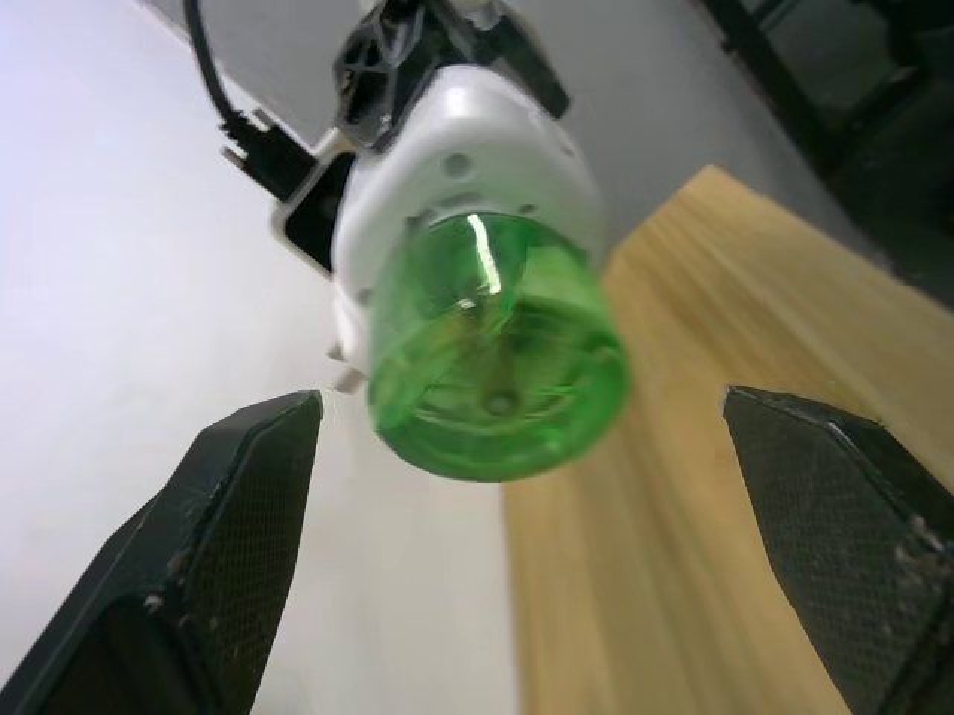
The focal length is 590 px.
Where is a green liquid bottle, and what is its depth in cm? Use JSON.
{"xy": [501, 371], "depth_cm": 11.0}
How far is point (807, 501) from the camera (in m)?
0.078
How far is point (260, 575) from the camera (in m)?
0.073
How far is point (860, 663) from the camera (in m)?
0.068
